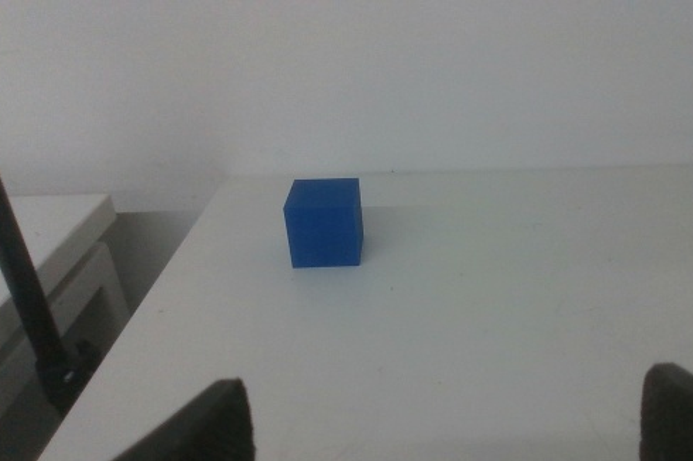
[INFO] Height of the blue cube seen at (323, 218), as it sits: 5.4 cm
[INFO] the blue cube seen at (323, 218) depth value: 46.9 cm
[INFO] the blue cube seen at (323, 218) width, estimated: 5.5 cm
